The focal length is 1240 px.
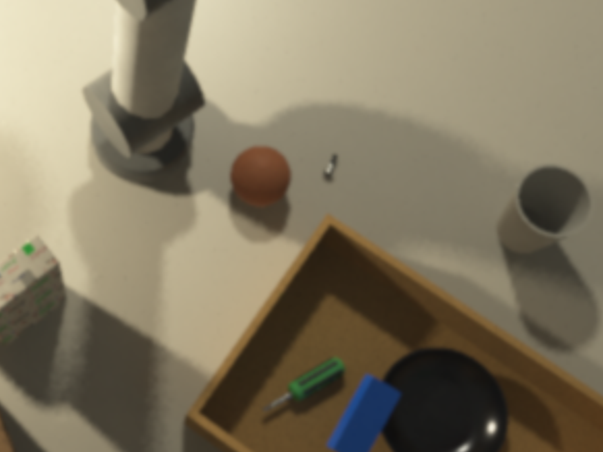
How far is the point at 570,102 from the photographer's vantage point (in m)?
1.498

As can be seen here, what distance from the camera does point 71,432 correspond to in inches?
51.93

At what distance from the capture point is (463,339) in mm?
1402

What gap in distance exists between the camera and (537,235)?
134.2 centimetres

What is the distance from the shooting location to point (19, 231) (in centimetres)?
136.9

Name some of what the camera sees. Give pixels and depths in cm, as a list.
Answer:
- block [363,419]: 131.2 cm
- cup [546,208]: 143.1 cm
- screwdriver [311,382]: 134.5 cm
- bowl [444,413]: 137.3 cm
